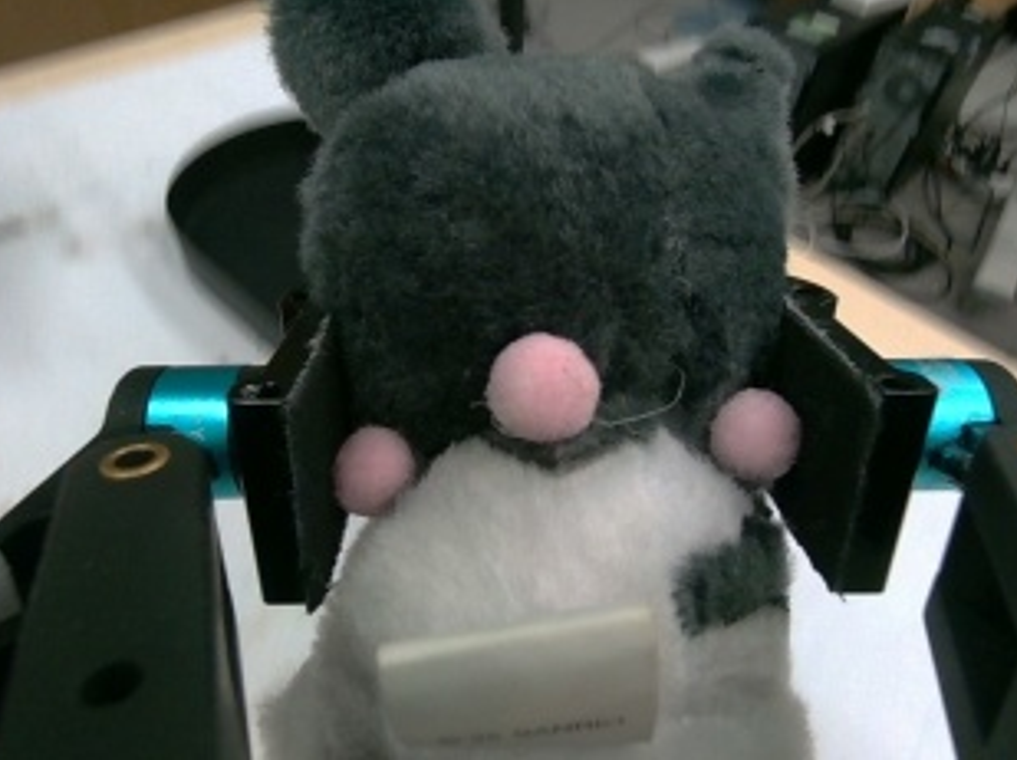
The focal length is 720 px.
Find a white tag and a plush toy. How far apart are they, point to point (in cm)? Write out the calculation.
White tag: pixel (547, 682), depth ~ 6.7 cm
Plush toy: pixel (547, 195), depth ~ 8.4 cm
Gap in the image plane ~ 5.0 cm
Depth gap = 8.4 - 6.7 = 1.7 cm
Distance = sqrt(gap in the image plane**2 + depth gap**2) = sqrt(5.0**2 + 1.7**2) = 5.3 cm
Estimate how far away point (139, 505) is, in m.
0.064
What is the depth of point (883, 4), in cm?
143.2
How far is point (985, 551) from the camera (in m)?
0.071
